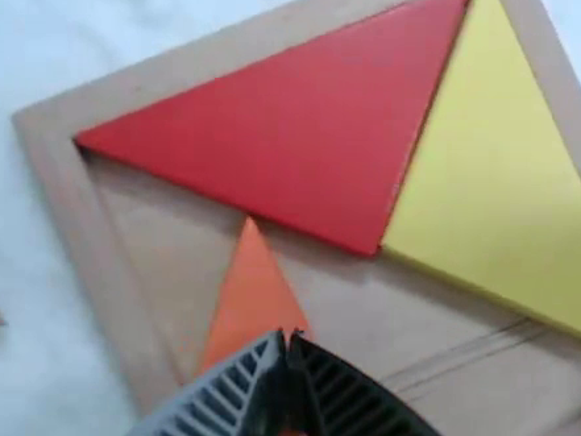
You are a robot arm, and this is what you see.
| the point at (236, 37) camera depth (millimetres) | 136 |
| the point at (318, 340) → the point at (52, 278) length (millimetres) | 61 |
| camera range to the point at (150, 70) (millimetres) | 136 |
| the point at (52, 278) depth (millimetres) | 135 |
| closer to camera (the point at (538, 385) vs the point at (252, 401)) | point at (252, 401) |
| depth to the point at (521, 69) (millimetres) | 136 |
| the point at (318, 340) z-depth (millimetres) | 135 |
